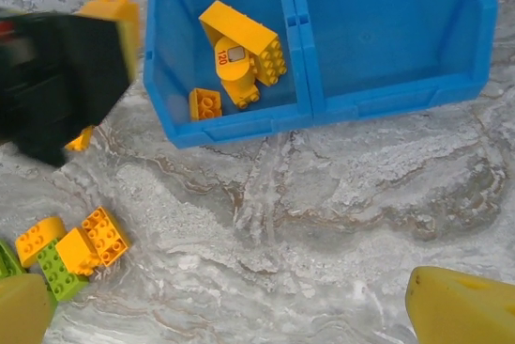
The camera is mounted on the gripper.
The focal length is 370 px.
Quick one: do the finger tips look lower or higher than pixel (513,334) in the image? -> higher
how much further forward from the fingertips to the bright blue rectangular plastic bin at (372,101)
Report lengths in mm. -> 259
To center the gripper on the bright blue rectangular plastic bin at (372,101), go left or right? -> right
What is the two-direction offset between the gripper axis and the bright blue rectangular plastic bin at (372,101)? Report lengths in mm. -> 140 to the right, 34 down
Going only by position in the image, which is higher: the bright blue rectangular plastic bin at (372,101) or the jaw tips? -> the bright blue rectangular plastic bin at (372,101)
